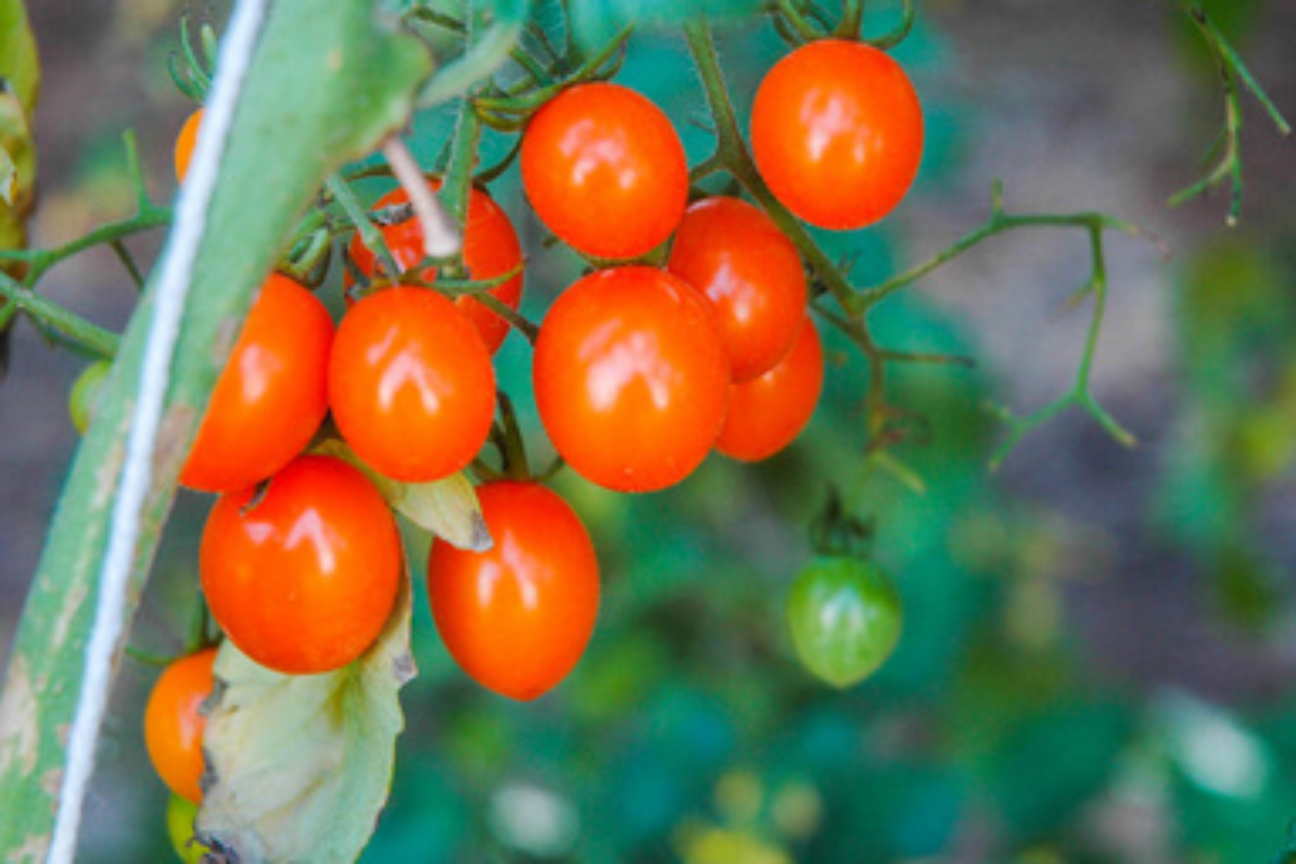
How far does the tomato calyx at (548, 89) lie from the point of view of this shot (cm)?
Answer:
26.3 centimetres.
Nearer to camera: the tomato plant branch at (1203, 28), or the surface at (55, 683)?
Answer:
The surface at (55, 683).
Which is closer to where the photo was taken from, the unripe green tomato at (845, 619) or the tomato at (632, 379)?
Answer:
The tomato.
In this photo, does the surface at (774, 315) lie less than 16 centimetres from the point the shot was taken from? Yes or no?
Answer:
No.
